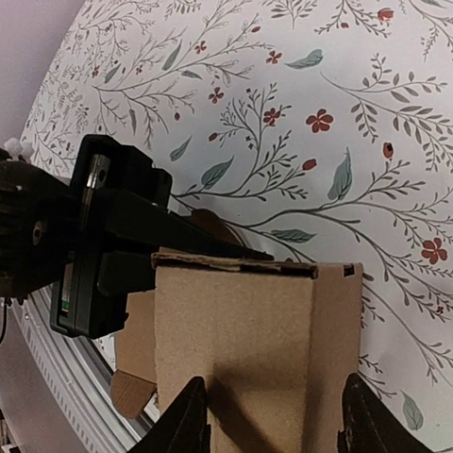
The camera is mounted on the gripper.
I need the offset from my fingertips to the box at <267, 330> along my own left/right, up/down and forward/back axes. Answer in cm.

0.2 centimetres left, 2.3 centimetres up, 0.4 centimetres forward.

